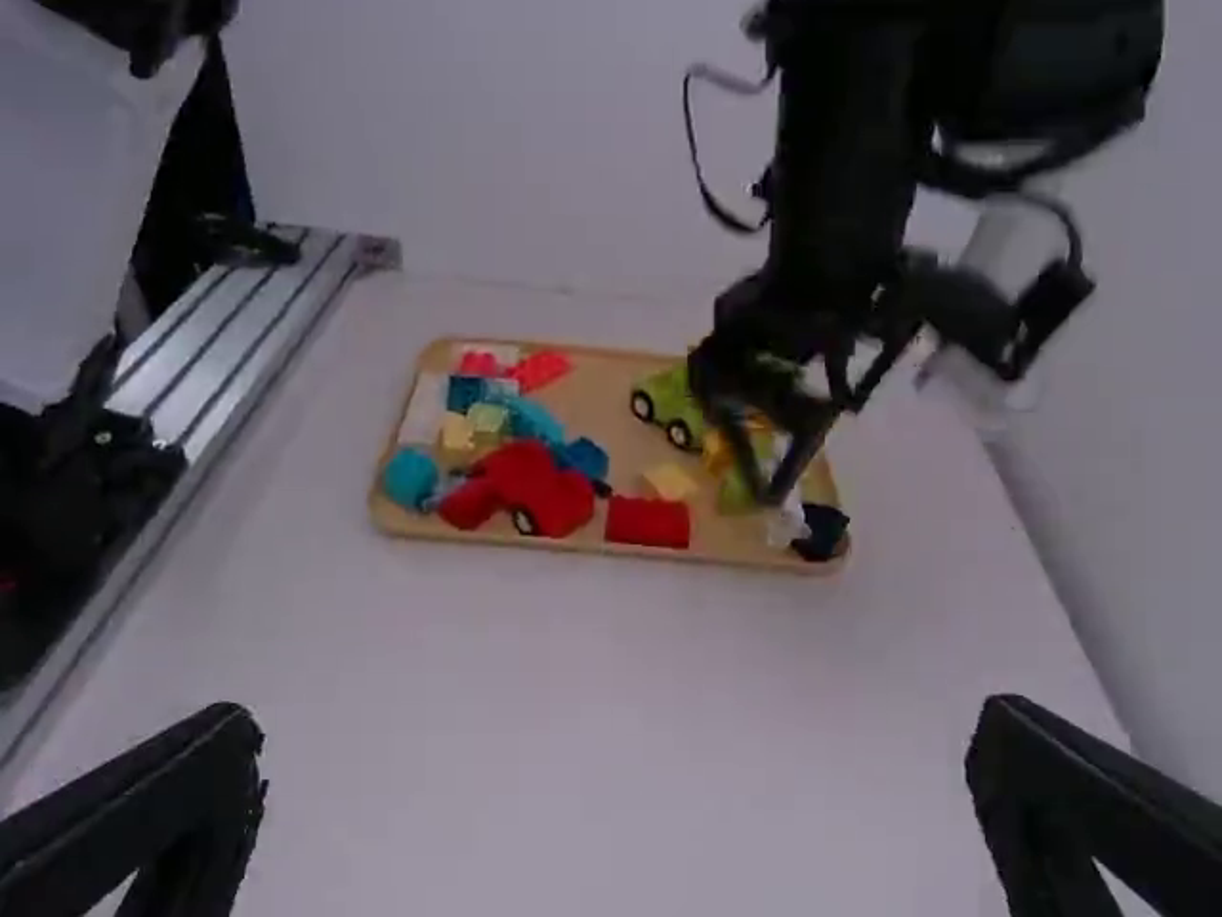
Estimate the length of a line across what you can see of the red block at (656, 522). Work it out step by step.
Real size ≈ 6.3 cm
Edges: (608, 518), (690, 526)
Size in the image = √((690 − 608)² + (526 − 518)²) = 82 px
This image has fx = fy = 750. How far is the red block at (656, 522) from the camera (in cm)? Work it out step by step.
Distance from the camera = focal length × real size ÷ size in the image = 750 × 6.3 ÷ 82 = 57.6 cm
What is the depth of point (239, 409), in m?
0.61
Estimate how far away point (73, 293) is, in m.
0.33
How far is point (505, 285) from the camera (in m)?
0.86
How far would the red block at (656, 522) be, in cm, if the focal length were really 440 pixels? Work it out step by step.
Distance from the camera = focal length × real size ÷ size in the image = 440 × 6.3 ÷ 82 = 33.8 cm
